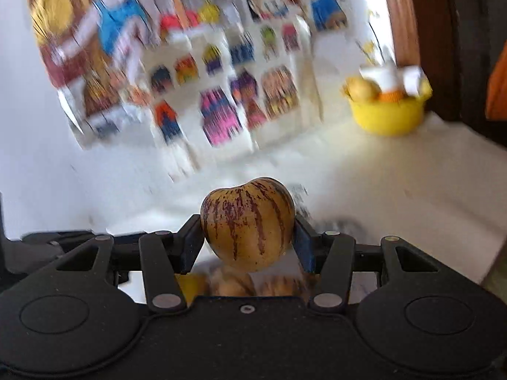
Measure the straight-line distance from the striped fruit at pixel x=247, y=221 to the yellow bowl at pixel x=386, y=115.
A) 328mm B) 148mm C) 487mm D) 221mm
C)
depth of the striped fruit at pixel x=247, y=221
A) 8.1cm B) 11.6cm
B)
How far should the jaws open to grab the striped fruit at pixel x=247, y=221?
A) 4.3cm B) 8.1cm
A)
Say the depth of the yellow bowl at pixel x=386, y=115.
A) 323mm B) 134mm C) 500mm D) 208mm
C)
